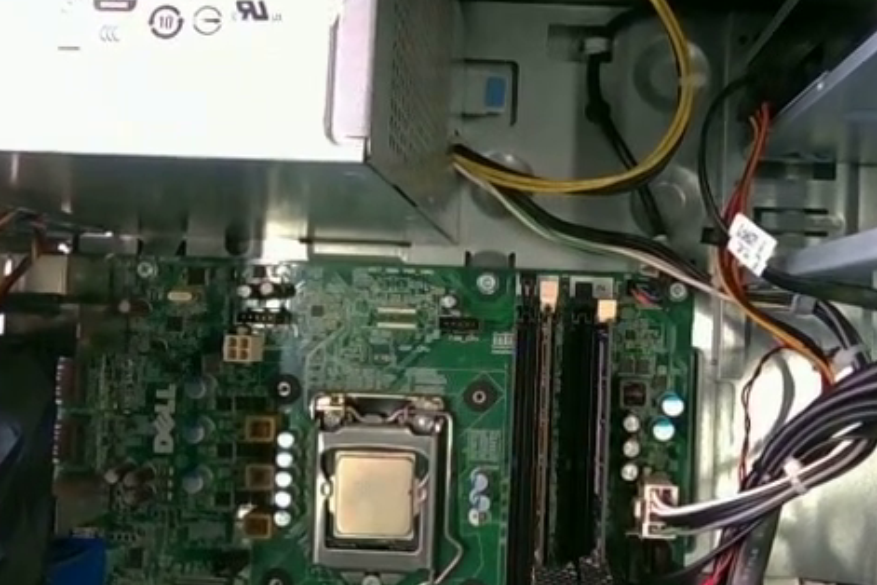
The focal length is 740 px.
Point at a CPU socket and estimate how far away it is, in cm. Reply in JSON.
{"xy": [382, 457], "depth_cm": 27.5}
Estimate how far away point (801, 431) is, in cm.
22.2
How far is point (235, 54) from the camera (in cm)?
14.3
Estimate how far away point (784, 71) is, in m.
0.220
